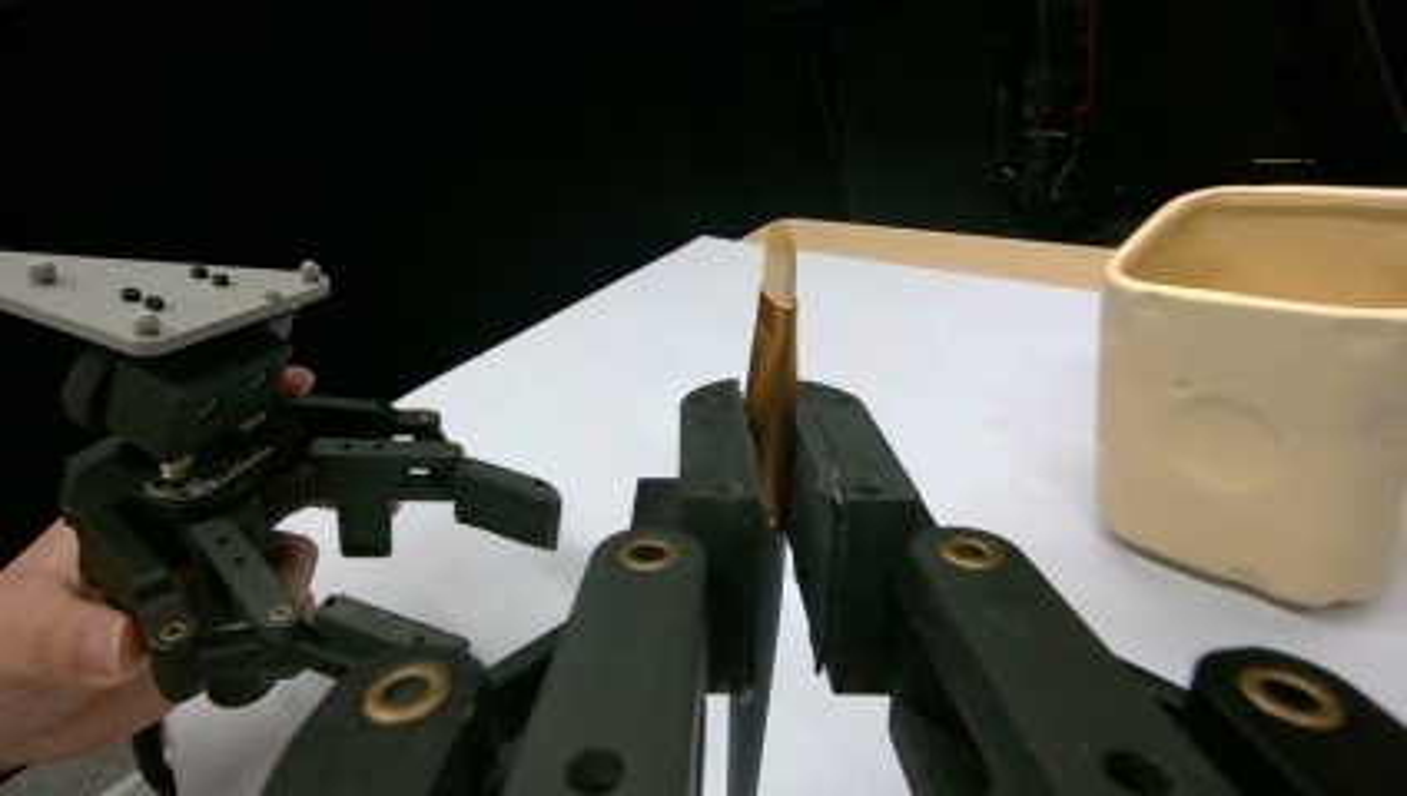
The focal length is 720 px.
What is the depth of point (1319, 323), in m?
0.178
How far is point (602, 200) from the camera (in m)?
1.503
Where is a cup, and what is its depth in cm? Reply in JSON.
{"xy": [1262, 389], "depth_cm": 19.6}
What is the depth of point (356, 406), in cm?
25.6
